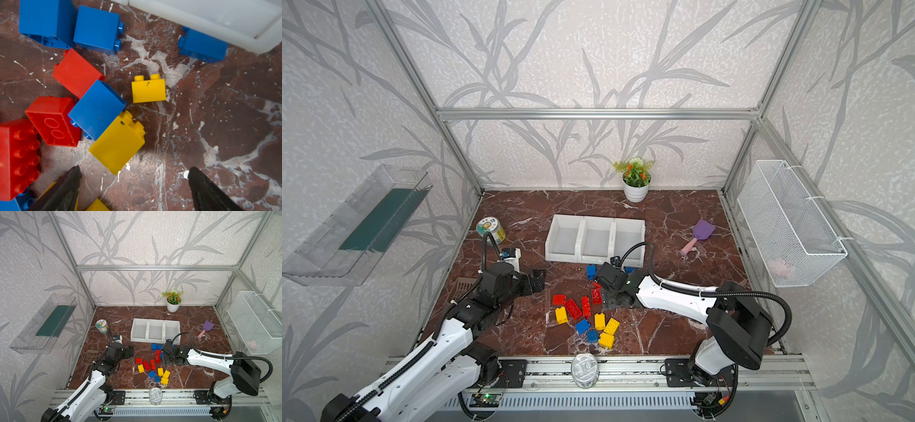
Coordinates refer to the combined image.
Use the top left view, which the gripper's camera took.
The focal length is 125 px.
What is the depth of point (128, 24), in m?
0.13
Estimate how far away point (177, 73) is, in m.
0.13
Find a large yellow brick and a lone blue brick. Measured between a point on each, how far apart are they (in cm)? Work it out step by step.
Large yellow brick: pixel (117, 142), depth ~ 10.7 cm
Lone blue brick: pixel (203, 45), depth ~ 11.5 cm
Gap in the image plane ~ 11.3 cm
Depth gap = 11.5 - 10.7 = 0.8 cm
Distance = sqrt(gap in the image plane**2 + depth gap**2) = sqrt(11.3**2 + 0.8**2) = 11.3 cm
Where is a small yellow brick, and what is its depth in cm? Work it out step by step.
Pixel: (148, 90)
Edge pixels: (132, 89), (165, 86)
Apparent size = sqrt((165 - 132)**2 + (89 - 86)**2) = 33 px
True size ~ 3.2 cm
Distance from the camera = focal length * true size / apparent size = 125 * 3.2 / 33 = 12.1 cm
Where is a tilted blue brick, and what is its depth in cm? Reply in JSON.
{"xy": [97, 108], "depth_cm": 10.6}
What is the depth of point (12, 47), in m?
0.14
